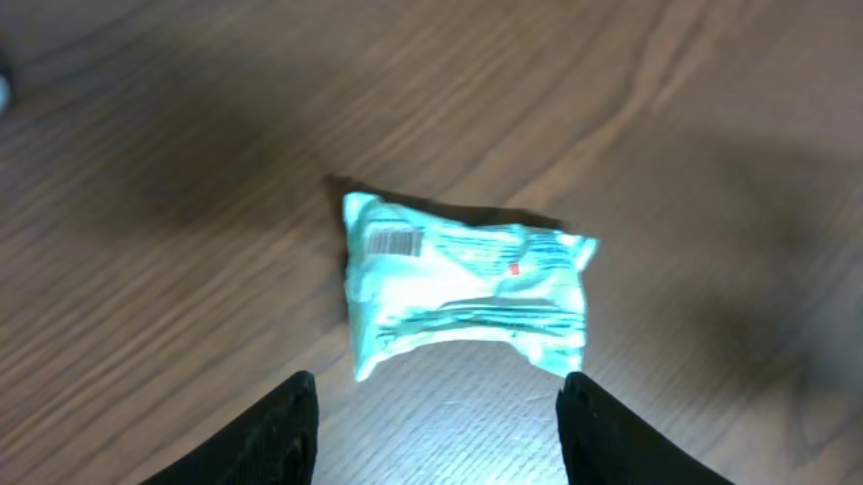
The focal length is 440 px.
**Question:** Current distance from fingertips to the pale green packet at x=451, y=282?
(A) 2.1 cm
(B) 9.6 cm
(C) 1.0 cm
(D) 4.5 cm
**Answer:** (B)

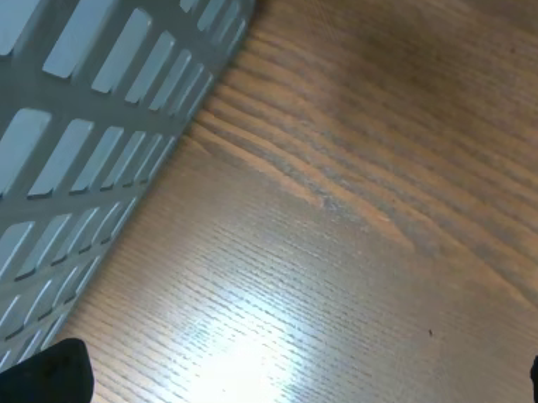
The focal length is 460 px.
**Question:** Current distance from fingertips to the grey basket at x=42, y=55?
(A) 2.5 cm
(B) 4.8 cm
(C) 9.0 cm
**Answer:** (C)

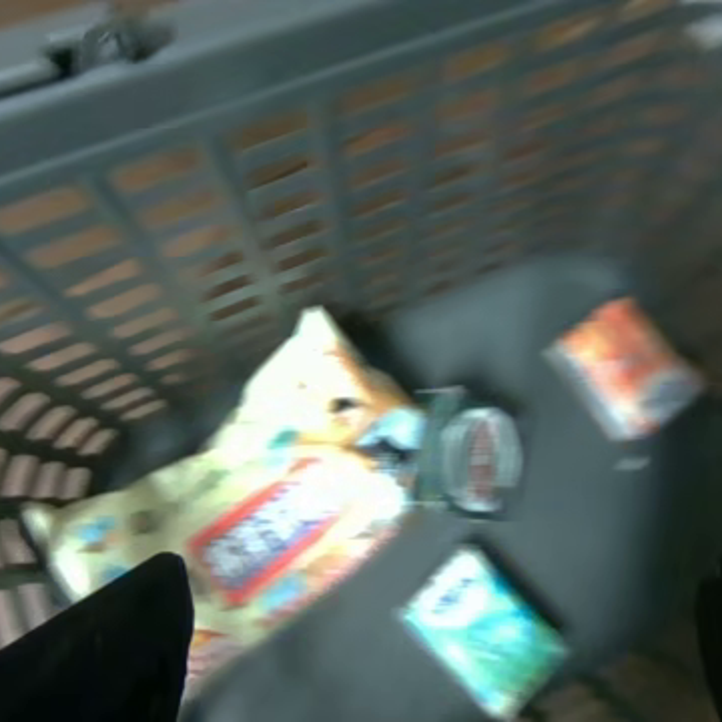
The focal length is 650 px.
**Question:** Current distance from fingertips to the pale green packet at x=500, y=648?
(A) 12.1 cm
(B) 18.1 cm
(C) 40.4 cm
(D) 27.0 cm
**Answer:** (D)

